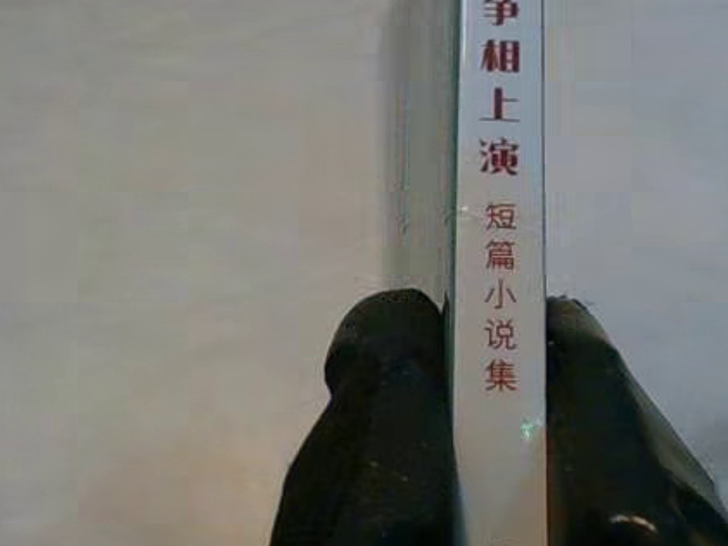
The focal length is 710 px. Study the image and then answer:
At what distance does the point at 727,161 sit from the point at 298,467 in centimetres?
38.9

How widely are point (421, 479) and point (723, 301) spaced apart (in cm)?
31.6

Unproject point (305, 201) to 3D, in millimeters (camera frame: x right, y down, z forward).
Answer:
(-34, -42, 422)

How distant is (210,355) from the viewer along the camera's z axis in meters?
0.35

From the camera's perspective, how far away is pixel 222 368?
339 millimetres

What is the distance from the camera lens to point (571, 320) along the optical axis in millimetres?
80

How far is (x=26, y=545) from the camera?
300mm

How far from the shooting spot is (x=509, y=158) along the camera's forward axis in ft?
0.24

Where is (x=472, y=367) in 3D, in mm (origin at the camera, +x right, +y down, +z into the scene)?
(11, 9, 69)

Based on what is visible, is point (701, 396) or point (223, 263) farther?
point (223, 263)

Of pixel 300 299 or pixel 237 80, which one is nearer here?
pixel 300 299

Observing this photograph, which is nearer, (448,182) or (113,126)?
(448,182)

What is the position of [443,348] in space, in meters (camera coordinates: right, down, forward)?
(0.009, 0.009, 0.079)

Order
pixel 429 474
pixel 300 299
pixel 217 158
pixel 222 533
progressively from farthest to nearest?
pixel 217 158 > pixel 300 299 > pixel 222 533 > pixel 429 474

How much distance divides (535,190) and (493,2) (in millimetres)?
23

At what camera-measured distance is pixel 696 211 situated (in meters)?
0.36

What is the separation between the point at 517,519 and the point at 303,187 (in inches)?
14.87

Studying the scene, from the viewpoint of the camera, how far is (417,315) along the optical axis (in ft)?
0.27

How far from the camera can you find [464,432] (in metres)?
0.07

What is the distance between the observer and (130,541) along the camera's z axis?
0.29 m

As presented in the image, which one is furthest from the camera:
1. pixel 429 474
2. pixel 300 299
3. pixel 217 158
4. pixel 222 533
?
pixel 217 158

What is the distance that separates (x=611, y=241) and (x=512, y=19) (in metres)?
0.30
